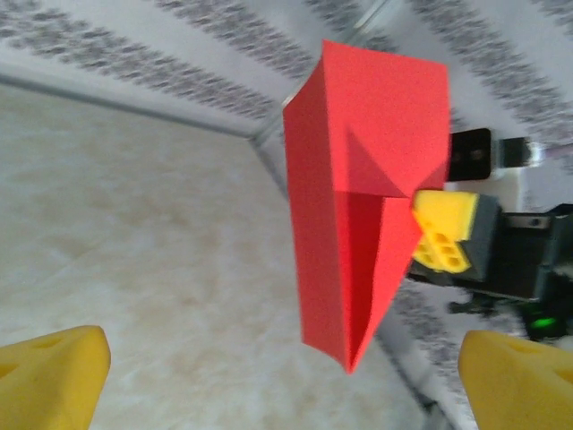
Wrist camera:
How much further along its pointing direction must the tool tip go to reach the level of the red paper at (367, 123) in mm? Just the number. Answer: 146
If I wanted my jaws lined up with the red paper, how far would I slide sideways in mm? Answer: right 50
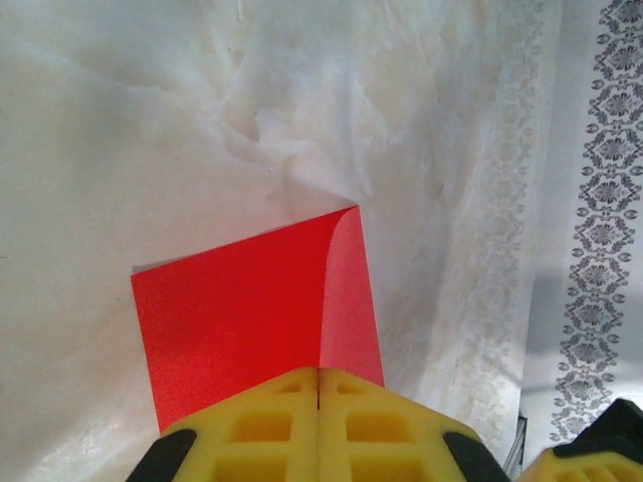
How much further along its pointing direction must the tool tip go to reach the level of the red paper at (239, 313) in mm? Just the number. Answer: 27
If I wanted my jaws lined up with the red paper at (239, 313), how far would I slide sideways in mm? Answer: left 23
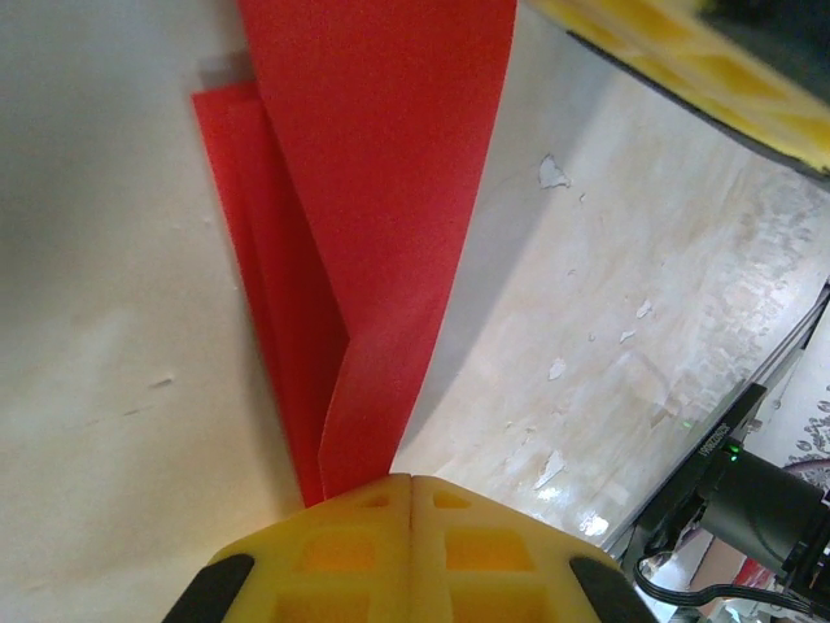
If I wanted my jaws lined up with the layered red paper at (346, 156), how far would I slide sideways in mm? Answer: left 8
